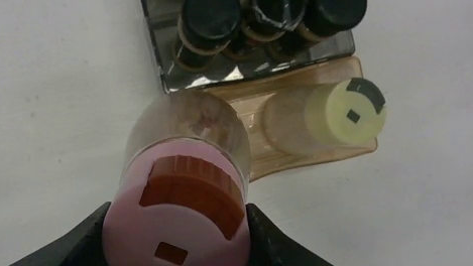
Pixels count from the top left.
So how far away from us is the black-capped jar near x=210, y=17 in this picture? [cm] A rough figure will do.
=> About 25 cm
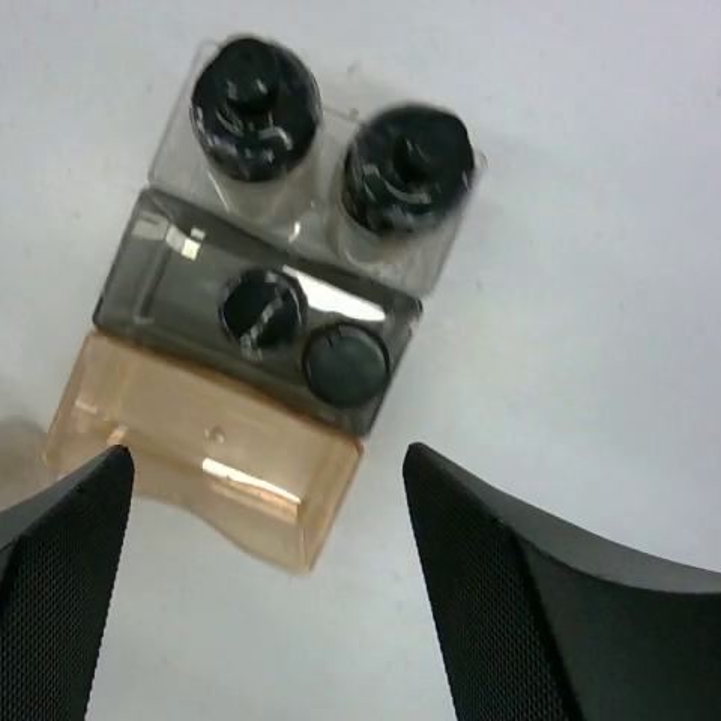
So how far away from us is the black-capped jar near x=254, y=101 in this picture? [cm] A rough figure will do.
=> About 23 cm
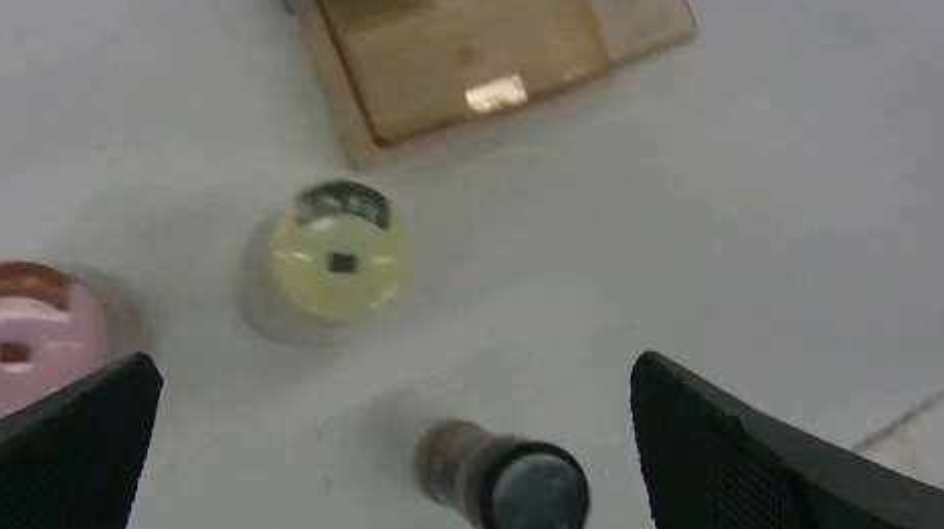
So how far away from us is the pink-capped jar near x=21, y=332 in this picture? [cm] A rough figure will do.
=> About 23 cm
